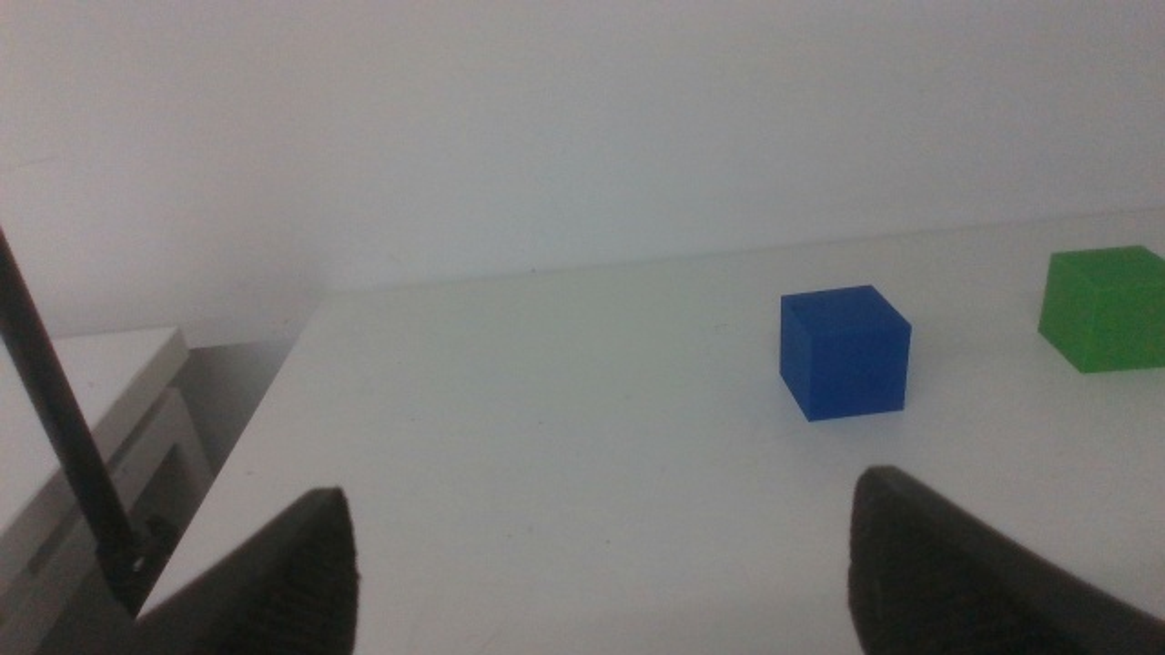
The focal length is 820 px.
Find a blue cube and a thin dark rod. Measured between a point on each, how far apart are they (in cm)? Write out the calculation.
Blue cube: pixel (847, 352), depth ≈ 42.1 cm
Thin dark rod: pixel (64, 428), depth ≈ 43.2 cm
Gap across the image ≈ 40.7 cm
Depth gap = 43.2 - 42.1 = 1.1 cm
Distance = √(gap across the image² + depth gap²) = √(40.7² + 1.1²) = 40.7 cm
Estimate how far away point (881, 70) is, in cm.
58.6
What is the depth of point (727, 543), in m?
0.364
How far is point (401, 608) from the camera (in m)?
0.352
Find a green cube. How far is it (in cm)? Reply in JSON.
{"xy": [1105, 308], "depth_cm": 43.9}
